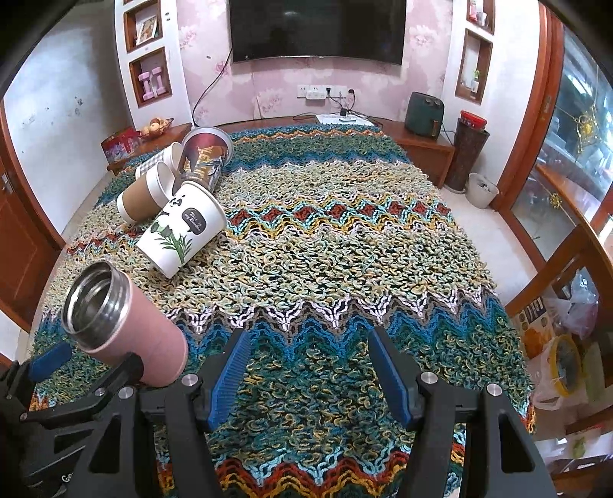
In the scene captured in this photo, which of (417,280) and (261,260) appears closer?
(417,280)

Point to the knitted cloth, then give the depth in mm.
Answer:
(345, 261), 238 mm

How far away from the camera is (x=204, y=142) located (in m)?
0.28

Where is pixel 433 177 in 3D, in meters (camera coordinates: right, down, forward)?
(0.866, -0.654, 1.413)

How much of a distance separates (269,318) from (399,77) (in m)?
1.77

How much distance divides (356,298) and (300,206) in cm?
14.0

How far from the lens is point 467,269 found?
0.23 meters

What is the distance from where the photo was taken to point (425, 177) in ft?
1.12

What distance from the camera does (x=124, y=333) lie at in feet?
0.35

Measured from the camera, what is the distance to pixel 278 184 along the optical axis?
319mm

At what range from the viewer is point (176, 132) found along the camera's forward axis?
107.3 cm

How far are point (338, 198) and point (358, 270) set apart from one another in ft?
0.39

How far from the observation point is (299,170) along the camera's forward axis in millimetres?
340

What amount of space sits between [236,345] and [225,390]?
0.02 m

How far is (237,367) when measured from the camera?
9.3 cm

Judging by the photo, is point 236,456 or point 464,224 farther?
point 464,224

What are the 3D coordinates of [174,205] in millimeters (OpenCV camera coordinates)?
(-132, -63, 197)

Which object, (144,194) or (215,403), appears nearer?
(215,403)
